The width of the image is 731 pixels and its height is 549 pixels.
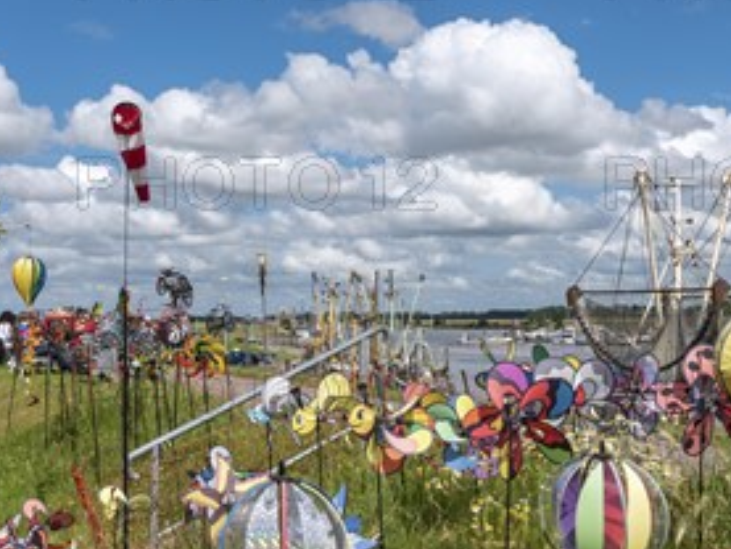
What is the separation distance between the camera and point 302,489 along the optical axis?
297 centimetres

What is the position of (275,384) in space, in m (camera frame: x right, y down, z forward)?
(-0.59, 0.71, 6.46)

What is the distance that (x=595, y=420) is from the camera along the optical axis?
6.40 metres

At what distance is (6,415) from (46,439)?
298 cm

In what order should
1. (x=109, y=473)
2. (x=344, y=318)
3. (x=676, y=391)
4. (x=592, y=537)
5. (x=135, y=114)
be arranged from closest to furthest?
(x=592, y=537)
(x=135, y=114)
(x=676, y=391)
(x=109, y=473)
(x=344, y=318)

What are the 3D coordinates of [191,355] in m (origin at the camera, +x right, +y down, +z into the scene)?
(-1.82, 0.84, 10.32)

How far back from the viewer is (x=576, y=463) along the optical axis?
11.8 feet

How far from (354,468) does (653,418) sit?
7.22ft

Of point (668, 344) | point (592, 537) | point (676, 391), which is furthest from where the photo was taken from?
point (668, 344)

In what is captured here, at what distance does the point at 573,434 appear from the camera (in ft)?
23.3

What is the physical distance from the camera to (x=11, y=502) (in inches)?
371

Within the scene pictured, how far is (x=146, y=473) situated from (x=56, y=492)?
100cm

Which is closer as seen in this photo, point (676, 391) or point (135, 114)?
point (135, 114)

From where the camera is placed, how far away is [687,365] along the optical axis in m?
5.81

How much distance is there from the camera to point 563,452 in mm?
4849

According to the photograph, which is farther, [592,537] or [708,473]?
[708,473]

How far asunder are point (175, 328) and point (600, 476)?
8.36 m

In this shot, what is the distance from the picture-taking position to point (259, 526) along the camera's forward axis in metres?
2.88

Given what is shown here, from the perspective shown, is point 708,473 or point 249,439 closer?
point 708,473

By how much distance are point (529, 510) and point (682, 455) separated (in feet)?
5.43

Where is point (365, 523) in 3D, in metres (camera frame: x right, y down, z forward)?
(0.00, 1.51, 6.04)

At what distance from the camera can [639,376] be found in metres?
6.55

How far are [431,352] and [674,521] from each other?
21385 mm
